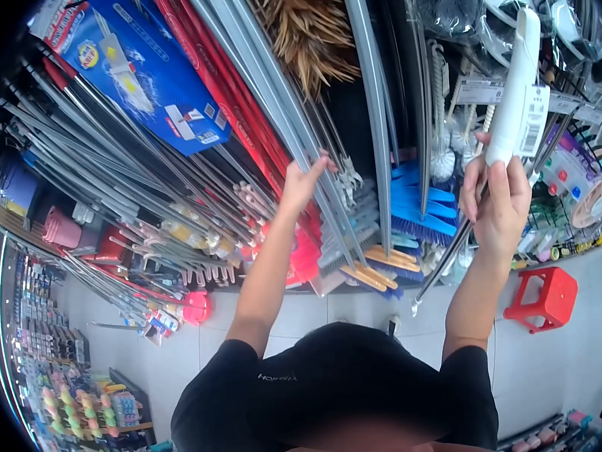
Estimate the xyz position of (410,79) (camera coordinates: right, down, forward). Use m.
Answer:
(0.265, -0.367, 0.447)

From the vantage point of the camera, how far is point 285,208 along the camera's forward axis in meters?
0.44

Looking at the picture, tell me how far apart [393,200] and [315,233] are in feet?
1.16

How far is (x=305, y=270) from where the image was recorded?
1050 mm

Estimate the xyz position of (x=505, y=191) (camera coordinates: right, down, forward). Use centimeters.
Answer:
(17.6, -3.0, 14.1)

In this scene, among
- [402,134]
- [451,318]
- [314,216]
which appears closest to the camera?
[451,318]

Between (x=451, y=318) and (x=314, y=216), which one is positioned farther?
(x=314, y=216)

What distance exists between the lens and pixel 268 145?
0.60 m

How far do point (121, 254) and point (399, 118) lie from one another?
1.71 m

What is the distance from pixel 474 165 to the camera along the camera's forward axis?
6.76 inches

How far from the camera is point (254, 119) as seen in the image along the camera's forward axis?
0.52m

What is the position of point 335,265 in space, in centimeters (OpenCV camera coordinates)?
(15.4, 17.6, 102.2)

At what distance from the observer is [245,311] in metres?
0.44

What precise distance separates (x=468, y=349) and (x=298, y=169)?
0.47m

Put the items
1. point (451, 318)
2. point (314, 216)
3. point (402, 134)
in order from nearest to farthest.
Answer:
point (451, 318)
point (402, 134)
point (314, 216)

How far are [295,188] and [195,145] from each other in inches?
10.58

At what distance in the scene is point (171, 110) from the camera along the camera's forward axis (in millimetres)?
359

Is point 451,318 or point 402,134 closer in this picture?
point 451,318

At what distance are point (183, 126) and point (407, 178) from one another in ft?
2.36

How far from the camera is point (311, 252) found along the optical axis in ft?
3.34

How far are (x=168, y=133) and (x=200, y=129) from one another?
3.38 inches

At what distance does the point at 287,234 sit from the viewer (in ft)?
1.49
